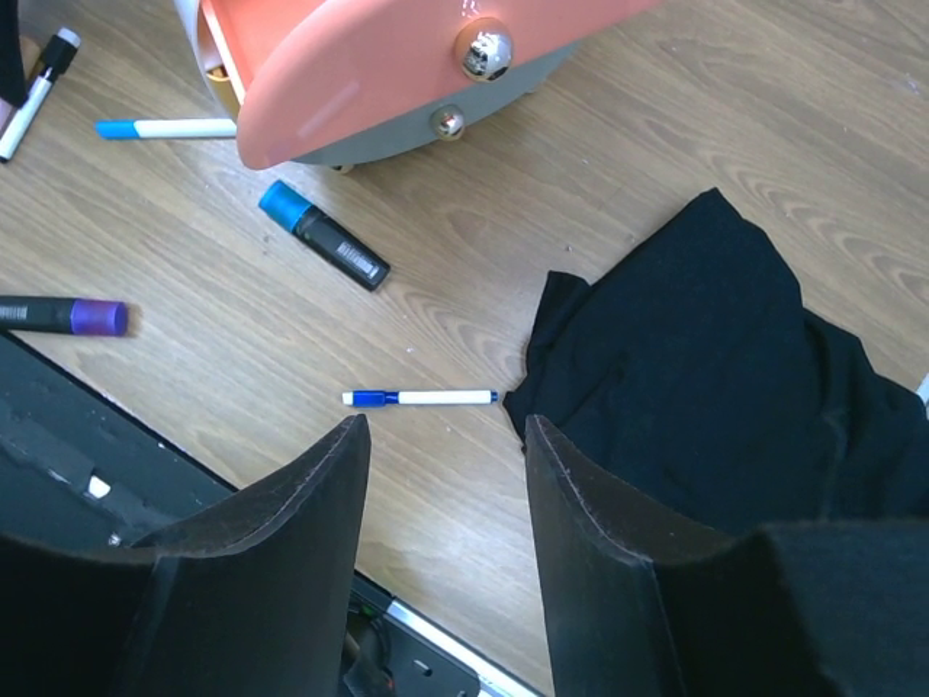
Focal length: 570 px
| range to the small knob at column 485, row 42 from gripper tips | 15 cm. |
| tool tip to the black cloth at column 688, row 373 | 30 cm. |
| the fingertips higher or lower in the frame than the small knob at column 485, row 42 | Lower. |
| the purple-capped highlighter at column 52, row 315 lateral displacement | 29 cm left. |
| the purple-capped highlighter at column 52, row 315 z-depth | 41 cm. |
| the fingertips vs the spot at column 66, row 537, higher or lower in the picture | Higher. |
